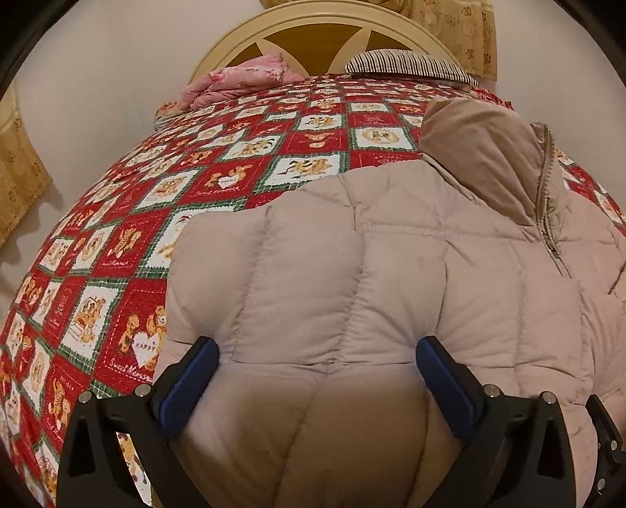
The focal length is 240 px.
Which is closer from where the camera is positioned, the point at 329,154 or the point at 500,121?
the point at 500,121

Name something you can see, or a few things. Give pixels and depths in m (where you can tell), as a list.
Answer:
- jacket (391, 281): 0.115 m
- round cream headboard (321, 23)
- red patchwork quilt (164, 218): 0.220 m
- striped pillow (407, 66)
- pink folded blanket (243, 78): 0.799 m

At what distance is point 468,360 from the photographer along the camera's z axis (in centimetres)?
9.1

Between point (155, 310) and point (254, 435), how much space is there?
12.1cm

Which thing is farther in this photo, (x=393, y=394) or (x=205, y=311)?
(x=205, y=311)

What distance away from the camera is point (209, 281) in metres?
0.118

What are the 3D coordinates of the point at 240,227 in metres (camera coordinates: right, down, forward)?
(-0.046, -0.027, 0.136)

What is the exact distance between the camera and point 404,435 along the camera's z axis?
75mm

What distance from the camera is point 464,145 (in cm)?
14.5

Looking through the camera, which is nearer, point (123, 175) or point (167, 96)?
point (123, 175)

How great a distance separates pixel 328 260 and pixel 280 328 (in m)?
0.042

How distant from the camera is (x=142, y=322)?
0.141 m

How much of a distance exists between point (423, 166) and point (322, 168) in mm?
104

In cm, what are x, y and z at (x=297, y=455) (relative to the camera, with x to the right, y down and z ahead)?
(-0.8, 7.1, 7.4)

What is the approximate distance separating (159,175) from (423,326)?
42.9cm

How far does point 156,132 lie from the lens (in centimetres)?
74.2

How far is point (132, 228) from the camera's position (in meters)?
0.223

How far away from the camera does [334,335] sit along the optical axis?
0.105 meters
